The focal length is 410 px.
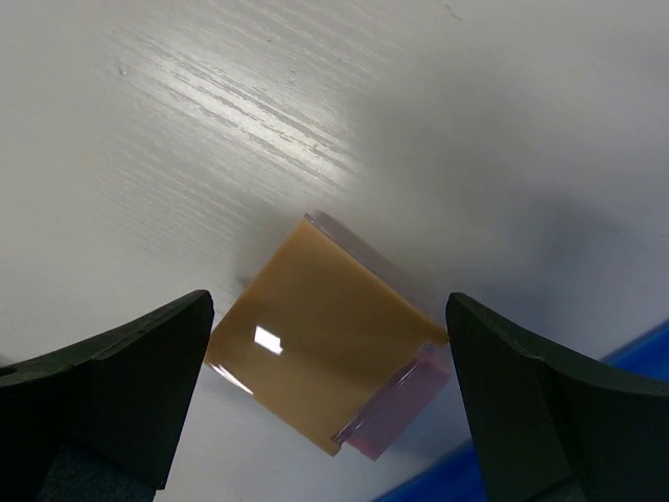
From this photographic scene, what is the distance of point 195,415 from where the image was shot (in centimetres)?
18.4

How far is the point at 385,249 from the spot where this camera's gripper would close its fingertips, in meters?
0.030

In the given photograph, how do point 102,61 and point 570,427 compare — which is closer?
point 570,427

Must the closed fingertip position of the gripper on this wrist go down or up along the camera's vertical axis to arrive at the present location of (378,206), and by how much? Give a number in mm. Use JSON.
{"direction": "up", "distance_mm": 35}

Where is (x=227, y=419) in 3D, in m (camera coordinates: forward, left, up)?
(0.183, 0.052, -0.077)

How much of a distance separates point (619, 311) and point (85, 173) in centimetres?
21.6

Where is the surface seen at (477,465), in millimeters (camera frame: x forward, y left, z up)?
(173, -57, -93)

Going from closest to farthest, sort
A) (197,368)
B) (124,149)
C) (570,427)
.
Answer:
1. (570,427)
2. (197,368)
3. (124,149)

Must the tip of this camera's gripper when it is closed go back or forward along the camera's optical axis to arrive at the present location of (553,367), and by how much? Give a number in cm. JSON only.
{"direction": "back", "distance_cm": 7.0}

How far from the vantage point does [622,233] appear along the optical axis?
5.93 inches

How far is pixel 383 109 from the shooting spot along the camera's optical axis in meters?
0.146

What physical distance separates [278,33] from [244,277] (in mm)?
91

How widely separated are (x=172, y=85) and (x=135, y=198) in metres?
0.046

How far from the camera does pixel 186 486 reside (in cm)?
19.4

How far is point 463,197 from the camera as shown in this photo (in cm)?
15.2

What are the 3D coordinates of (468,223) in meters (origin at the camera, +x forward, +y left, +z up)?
(0.154, -0.047, 0.009)

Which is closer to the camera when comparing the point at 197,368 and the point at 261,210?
the point at 197,368

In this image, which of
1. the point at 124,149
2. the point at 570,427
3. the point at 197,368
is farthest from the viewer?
the point at 124,149

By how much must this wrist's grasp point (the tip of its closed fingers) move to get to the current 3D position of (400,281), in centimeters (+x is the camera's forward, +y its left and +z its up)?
(1.2, -2.8, 0.6)

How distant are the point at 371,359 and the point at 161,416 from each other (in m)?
0.070

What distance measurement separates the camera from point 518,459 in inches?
3.49

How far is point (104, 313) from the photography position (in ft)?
0.572

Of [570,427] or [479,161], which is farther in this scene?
[479,161]

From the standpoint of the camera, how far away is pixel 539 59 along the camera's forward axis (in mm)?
139

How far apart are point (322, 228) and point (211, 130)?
55 mm

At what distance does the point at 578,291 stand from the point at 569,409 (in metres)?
0.103

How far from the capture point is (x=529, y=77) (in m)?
0.140
